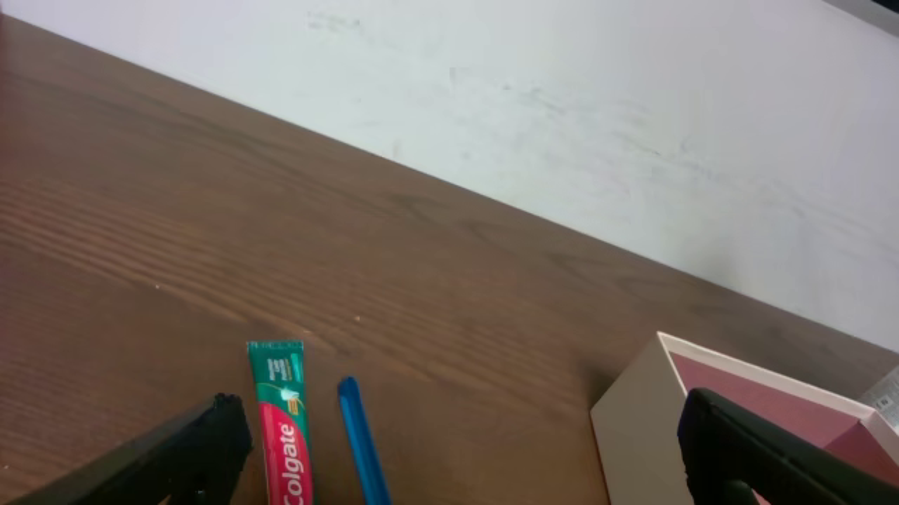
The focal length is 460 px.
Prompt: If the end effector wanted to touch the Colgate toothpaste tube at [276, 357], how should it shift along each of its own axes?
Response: left 11.0 cm; down 11.0 cm; forward 15.5 cm

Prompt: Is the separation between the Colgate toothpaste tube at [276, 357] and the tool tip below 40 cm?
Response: yes

